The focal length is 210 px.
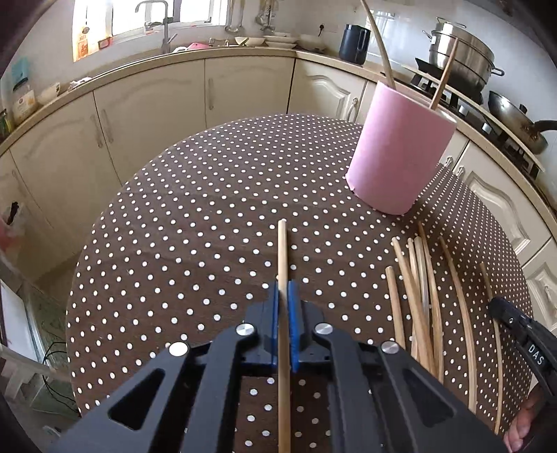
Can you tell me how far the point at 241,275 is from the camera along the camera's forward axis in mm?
133

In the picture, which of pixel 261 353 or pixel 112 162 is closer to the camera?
pixel 261 353

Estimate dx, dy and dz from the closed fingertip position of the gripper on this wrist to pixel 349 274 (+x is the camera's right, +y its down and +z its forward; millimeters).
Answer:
(49, -6, 13)

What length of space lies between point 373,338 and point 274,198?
0.441ft

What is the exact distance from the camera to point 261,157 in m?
0.221

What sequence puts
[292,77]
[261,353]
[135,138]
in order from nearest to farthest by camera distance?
[261,353], [135,138], [292,77]

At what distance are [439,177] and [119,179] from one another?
103.4cm

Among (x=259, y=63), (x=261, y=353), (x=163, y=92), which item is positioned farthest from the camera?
(x=259, y=63)

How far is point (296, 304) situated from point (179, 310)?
0.234ft

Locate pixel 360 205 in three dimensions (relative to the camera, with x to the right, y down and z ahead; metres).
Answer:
(0.075, -0.025, 0.190)

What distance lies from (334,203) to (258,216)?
7.0 centimetres

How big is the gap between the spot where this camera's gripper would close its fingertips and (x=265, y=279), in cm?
1.1

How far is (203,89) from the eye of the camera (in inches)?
26.12

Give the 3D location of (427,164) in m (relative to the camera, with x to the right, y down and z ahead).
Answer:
(0.116, -0.054, 0.134)

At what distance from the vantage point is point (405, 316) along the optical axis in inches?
4.85

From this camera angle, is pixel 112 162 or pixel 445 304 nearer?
pixel 445 304

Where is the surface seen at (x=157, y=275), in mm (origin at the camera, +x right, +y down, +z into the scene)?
(-82, 28, 124)

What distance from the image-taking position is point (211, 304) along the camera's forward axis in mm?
119

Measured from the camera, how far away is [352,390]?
47 millimetres

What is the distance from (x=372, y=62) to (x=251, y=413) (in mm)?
1554

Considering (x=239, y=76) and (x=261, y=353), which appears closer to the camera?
(x=261, y=353)

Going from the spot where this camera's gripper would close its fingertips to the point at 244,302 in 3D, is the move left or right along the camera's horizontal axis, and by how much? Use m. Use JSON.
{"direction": "left", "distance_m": 0.021}

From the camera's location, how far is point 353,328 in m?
0.118

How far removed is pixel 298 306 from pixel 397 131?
12.9 cm

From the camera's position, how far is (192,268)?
132mm

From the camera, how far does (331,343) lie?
2.75 inches

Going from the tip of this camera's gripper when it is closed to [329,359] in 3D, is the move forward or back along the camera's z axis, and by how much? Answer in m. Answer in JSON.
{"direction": "back", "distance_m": 0.065}
